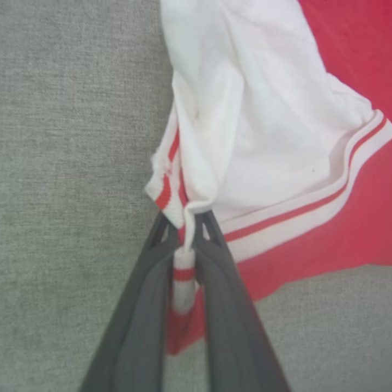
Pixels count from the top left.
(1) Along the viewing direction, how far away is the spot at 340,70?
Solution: 165mm.
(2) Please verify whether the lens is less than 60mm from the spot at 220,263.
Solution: Nope.
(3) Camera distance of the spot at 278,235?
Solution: 142mm.
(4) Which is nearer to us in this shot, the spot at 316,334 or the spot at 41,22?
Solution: The spot at 41,22.
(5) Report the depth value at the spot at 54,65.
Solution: 130mm.
